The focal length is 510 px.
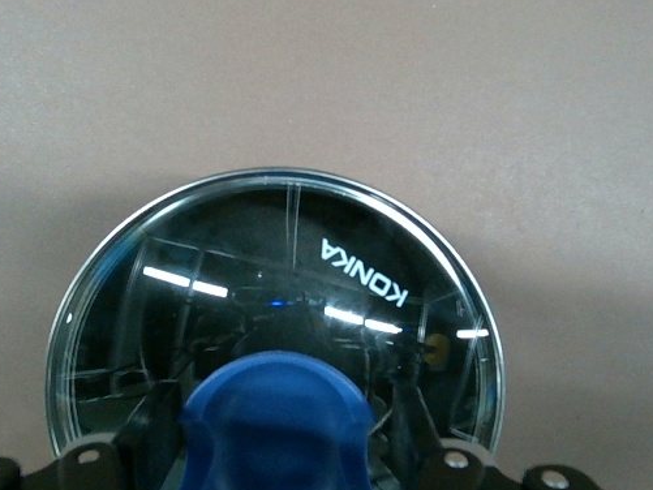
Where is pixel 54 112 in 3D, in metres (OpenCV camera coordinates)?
(-0.141, -0.068, 0.255)

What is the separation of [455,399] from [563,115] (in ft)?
0.57

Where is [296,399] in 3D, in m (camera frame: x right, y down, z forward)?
(-0.009, 0.044, 0.143)

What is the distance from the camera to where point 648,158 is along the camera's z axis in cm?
28.0

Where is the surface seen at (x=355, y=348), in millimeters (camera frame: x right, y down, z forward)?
(10, 36, 178)

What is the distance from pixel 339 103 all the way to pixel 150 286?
0.462 ft

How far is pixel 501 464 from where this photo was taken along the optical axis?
0.956 ft

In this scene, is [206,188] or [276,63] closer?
[206,188]

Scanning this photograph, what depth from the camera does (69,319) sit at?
0.18 meters

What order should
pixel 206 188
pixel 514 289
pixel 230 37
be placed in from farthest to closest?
pixel 514 289, pixel 230 37, pixel 206 188

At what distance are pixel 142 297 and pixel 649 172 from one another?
272 millimetres

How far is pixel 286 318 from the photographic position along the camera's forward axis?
0.581 ft

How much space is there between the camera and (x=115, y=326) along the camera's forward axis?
186 mm

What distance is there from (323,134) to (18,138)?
15.8 centimetres

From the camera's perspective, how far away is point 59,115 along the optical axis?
256mm

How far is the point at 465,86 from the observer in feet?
0.88

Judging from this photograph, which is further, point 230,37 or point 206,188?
point 230,37

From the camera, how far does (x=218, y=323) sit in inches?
7.12

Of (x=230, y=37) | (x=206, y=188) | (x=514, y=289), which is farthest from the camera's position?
(x=514, y=289)

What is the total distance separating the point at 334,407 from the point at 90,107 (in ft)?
0.67

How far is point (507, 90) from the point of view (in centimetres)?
27.1

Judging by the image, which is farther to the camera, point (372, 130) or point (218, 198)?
point (372, 130)

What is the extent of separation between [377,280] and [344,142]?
0.368ft
